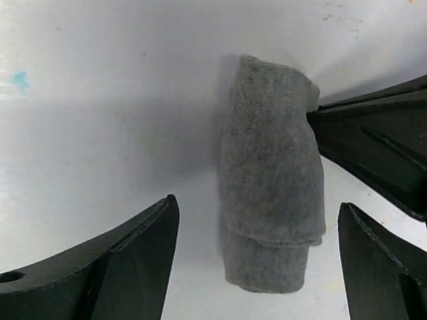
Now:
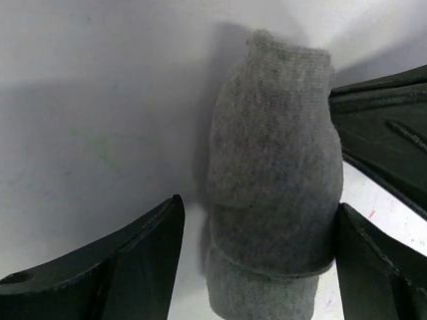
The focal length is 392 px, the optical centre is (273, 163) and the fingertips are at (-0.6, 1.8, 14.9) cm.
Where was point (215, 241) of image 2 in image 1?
[225, 216]
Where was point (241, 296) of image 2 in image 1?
[241, 261]
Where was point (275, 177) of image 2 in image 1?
[257, 157]
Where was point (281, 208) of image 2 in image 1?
[264, 183]
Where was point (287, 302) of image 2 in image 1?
[275, 267]
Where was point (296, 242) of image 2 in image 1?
[277, 212]
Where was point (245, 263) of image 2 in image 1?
[243, 231]
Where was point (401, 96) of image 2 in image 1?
[370, 106]
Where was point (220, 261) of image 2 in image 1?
[229, 233]
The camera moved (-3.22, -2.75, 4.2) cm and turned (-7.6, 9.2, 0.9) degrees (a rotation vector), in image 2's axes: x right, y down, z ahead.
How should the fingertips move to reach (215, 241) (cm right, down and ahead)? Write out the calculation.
Same point in image 1: (225, 216)
Lens distortion: small
Corrected for the turn = (225, 216) rotated by (7.6, -9.2, -0.9) degrees = (160, 166)
Disparity in y = 166 - 241 = -75 px
Pixels from centre = 166 - 163 = 3 px
Depth = (focal length × move down - pixels from centre × move ahead) / disparity = (392 × (-2.75) - 3 × 4.2) / (-75) = (-1078 - 12.6) / (-75) = -1090.6 / (-75) = 14.5 cm
Right of the camera = (x - centre x) × depth / focal length = (215 - 273) × 14.5 / 392 = -2.1 cm
Down from the camera = (y - centre y) × depth / focal length = (241 - 163) × 14.5 / 392 = 2.9 cm
From the fingertips = (right, down, depth) - fingertips = (-2.1, 2.9, 14.5) - (-0.6, 1.8, 14.9) = (-1.5, 1.1, -0.4) cm
Between the fingers? yes
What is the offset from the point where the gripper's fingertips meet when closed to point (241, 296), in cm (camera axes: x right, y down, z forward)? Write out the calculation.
Same point in image 1: (241, 261)
Lens distortion: small
Corrected for the turn = (241, 261) rotated by (7.6, -9.2, -0.9) degrees = (179, 210)
Disparity in y = 210 - 296 = -86 px
Pixels from centre = 210 - 163 = 47 px
Depth = (focal length × move down - pixels from centre × move ahead) / disparity = (392 × (-2.75) - 47 × 4.2) / (-86) = (-1078 - 197.4) / (-86) = -1275.4 / (-86) = 14.8 cm
Right of the camera = (x - centre x) × depth / focal length = (241 - 273) × 14.8 / 392 = -1.2 cm
Down from the camera = (y - centre y) × depth / focal length = (296 - 163) × 14.8 / 392 = 5.0 cm
From the fingertips = (right, down, depth) - fingertips = (-1.2, 5.0, 14.8) - (-0.6, 1.8, 14.9) = (-0.6, 3.2, -0.1) cm
Between the fingers? no
